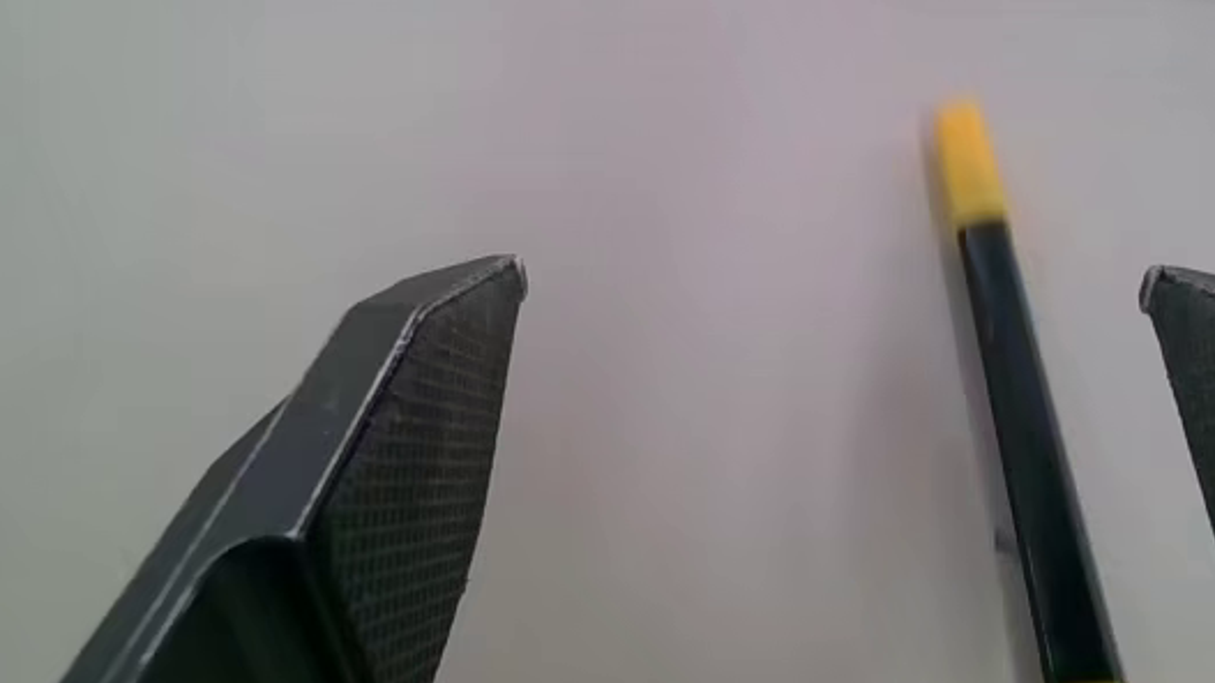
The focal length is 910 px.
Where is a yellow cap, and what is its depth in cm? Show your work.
Location: (962, 141)
Edge pixels: (939, 170), (995, 157)
Size in pixels = sqrt((995 - 939)**2 + (170 - 157)**2) = 57 px
Actual size ~ 1.2 cm
Distance = focal length * actual size / size in pixels = 910 * 1.2 / 57 = 19.2 cm
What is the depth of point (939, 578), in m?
0.145
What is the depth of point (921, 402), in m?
0.165
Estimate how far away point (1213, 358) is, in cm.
8.9
